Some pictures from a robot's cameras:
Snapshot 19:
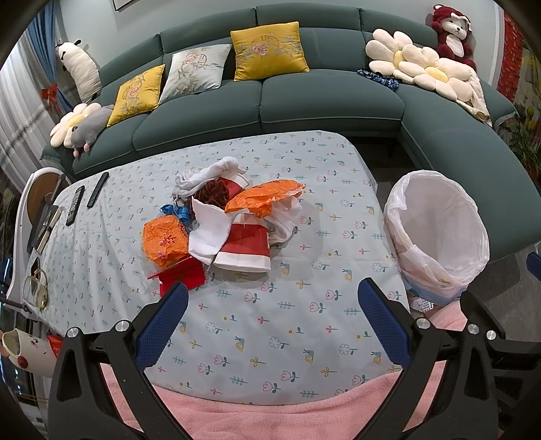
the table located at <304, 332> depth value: 260 mm
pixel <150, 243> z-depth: 339 mm
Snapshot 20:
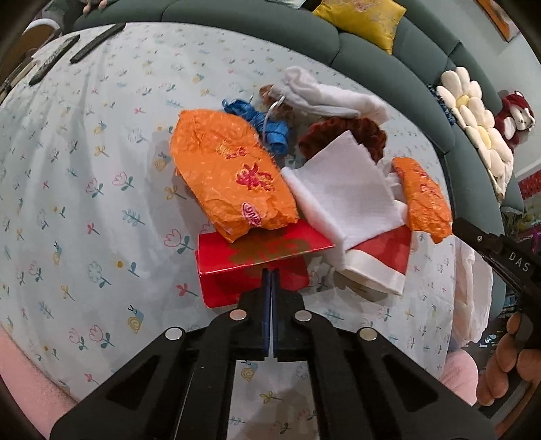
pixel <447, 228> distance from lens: 171 mm
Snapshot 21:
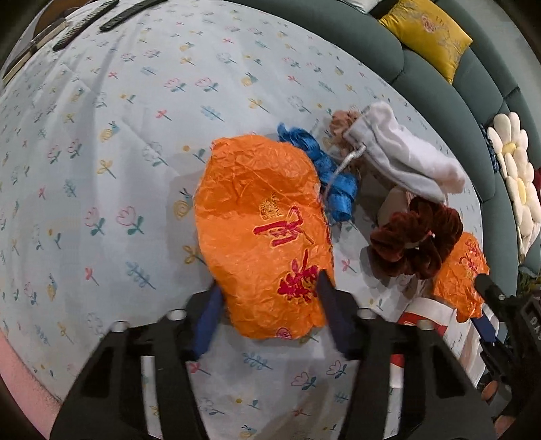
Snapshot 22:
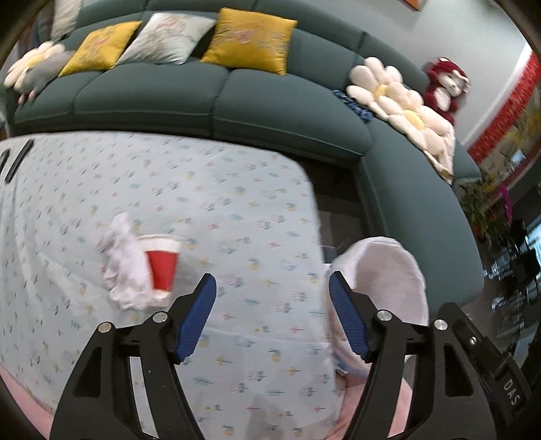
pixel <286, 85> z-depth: 817 mm
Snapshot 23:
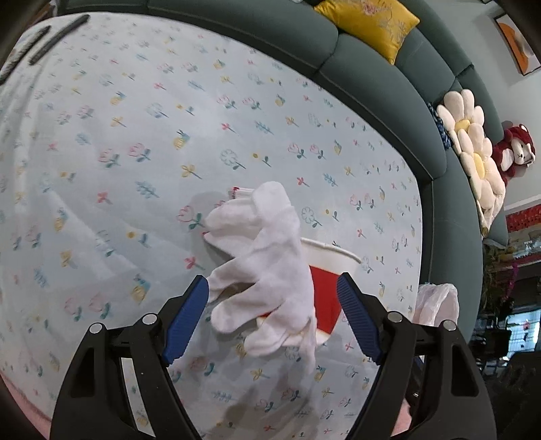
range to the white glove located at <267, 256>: 140 mm
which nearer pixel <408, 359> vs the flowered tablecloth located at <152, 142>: pixel <408, 359>
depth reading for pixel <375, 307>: 80 mm
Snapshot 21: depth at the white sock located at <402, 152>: 135 mm
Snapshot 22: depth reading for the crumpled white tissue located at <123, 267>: 203 mm
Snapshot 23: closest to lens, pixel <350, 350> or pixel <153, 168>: pixel <153, 168>
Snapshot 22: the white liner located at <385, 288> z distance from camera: 440 mm
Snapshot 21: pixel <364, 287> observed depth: 160 mm
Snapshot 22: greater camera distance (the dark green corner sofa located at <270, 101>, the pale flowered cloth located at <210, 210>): the dark green corner sofa
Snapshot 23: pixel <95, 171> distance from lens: 138 mm
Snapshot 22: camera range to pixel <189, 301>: 87 mm
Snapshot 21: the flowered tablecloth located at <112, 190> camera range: 120 mm
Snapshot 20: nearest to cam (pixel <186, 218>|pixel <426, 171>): pixel <186, 218>
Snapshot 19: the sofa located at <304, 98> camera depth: 799 mm
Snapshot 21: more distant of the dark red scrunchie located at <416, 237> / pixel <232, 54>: pixel <232, 54>
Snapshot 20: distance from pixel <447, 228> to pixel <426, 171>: 205 mm
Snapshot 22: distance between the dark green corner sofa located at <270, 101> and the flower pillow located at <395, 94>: 921 mm
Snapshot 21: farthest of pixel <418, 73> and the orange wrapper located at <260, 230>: pixel <418, 73>
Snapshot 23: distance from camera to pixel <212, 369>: 145 mm
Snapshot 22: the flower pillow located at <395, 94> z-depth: 996 mm
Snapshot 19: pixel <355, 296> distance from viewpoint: 278 mm
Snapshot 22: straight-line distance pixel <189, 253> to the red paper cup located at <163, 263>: 66 mm
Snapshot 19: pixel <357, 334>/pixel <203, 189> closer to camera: pixel <357, 334>
